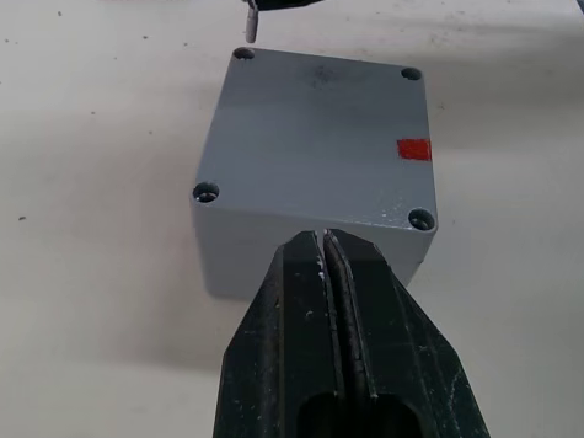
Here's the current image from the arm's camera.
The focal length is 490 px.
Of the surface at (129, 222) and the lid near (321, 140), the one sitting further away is the surface at (129, 222).
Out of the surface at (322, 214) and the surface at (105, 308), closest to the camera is the surface at (322, 214).
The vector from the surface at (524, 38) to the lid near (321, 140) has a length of 204 mm.
